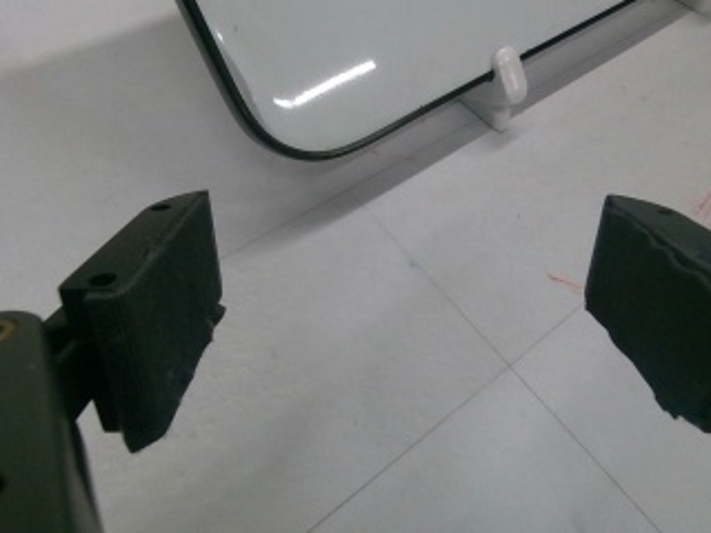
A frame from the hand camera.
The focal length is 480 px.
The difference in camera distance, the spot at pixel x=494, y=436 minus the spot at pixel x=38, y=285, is -24 mm.
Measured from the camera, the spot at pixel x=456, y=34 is 185 mm away.
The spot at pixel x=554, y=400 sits 156 mm from the camera.
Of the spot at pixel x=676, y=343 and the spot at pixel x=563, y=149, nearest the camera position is the spot at pixel x=676, y=343.
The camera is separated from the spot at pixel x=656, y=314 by 81 mm.
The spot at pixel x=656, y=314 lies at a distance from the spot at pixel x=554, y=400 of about 84 mm.
